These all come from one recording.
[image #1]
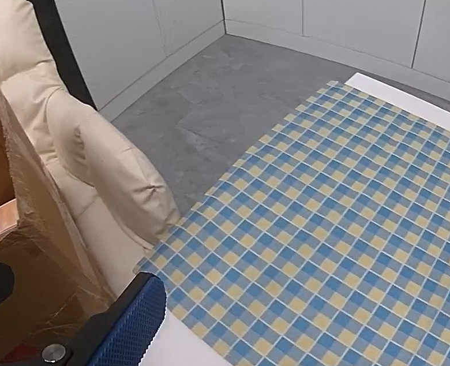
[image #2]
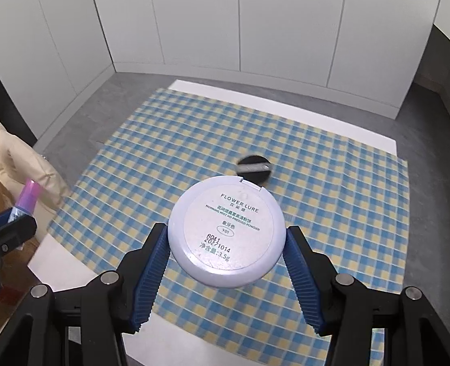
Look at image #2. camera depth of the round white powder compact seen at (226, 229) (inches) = 4.4
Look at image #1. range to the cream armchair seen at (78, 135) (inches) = 18.2
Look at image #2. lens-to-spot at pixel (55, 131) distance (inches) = 45.7
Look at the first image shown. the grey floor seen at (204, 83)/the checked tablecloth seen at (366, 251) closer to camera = checked tablecloth
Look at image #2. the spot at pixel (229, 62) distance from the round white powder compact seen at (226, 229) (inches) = 50.4
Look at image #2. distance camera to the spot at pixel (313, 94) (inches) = 47.5
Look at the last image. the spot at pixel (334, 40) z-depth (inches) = 36.2
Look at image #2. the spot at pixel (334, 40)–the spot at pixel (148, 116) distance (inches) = 36.5
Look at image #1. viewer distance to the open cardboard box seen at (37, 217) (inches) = 10.3
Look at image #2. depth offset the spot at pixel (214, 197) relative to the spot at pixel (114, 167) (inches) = -12.4
